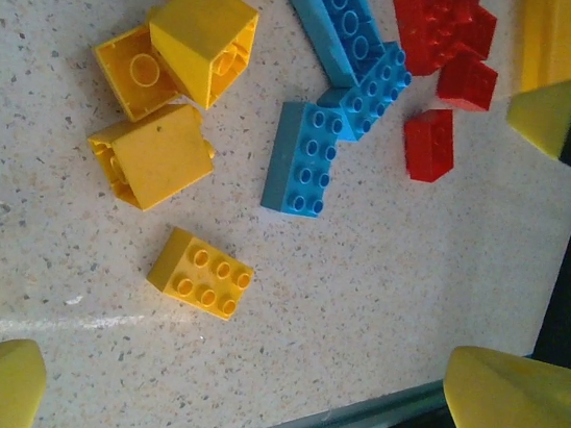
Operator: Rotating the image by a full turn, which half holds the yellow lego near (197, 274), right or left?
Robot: left
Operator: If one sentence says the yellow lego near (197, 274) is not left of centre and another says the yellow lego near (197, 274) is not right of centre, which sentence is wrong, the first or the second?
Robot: the first
